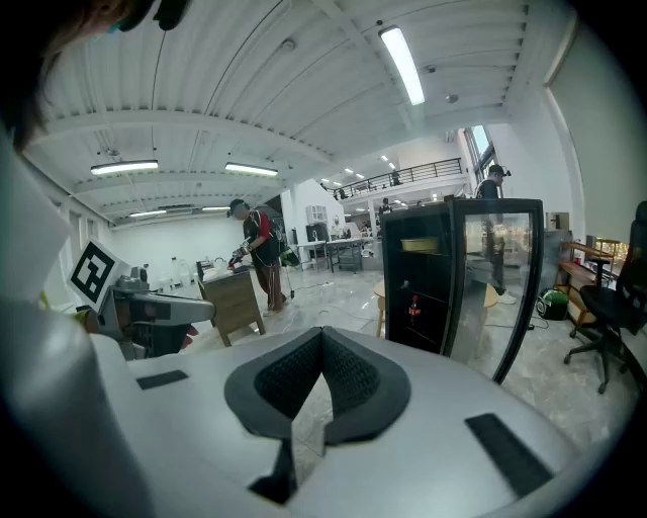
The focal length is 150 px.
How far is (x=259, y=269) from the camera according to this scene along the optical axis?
77.38 inches

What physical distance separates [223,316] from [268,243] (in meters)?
0.977

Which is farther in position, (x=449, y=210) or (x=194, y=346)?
(x=194, y=346)

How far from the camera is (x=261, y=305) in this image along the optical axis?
2.327 m

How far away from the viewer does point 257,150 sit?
2475 mm

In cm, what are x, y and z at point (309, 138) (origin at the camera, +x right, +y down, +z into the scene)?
(-27.7, -220.0, 241.4)

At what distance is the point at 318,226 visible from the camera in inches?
166.68

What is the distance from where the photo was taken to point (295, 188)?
13.715 feet

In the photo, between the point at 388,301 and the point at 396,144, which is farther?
the point at 396,144

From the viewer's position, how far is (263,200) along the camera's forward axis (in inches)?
202.49

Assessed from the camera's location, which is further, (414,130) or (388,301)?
(414,130)

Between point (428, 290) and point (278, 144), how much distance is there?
9.669ft

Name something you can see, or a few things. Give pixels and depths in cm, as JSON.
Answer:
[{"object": "pale yellow container", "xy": [422, 245], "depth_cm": 56.4}, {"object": "small red bottle", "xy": [412, 308], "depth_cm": 69.1}]

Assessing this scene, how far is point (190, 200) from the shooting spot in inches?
150.21

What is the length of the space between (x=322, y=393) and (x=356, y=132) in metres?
3.620

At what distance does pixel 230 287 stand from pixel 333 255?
9.579 ft

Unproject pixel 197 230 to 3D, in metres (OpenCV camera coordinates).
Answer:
(-4.649, -0.977, 4.616)

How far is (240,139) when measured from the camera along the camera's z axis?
78.95 inches
